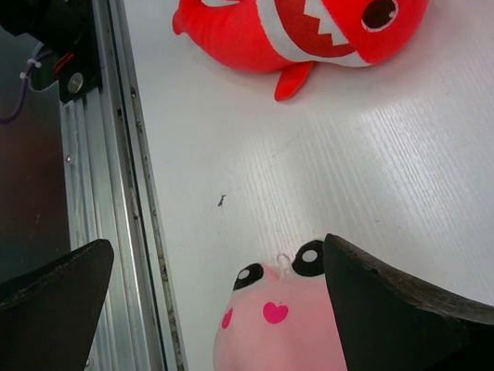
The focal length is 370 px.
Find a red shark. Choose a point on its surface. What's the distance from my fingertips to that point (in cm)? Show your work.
Where the fingertips would meet: pixel (216, 246), depth ~ 14.9 cm
Red shark: pixel (290, 21), depth ~ 26.6 cm
Forward = object depth - fingertip depth = 26.6 - 14.9 = 11.7 cm
Right of the fingertips ~ 5.0 cm
Down from the fingertips ~ -14.8 cm
Distance = sqrt(forward**2 + right**2 + down**2) = sqrt(11.7**2 + 5.0**2 + (-14.8)**2) = 19.5 cm
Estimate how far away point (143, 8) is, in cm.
46.5
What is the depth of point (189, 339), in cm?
32.4
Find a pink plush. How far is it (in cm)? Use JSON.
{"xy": [279, 361], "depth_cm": 20.6}
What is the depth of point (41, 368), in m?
0.094
